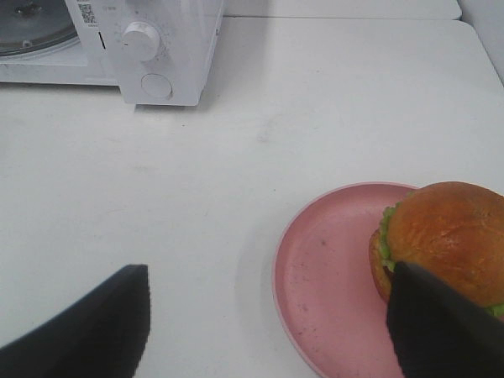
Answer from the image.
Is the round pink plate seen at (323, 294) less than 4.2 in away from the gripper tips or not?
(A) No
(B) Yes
A
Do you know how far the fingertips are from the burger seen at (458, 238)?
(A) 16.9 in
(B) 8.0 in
B
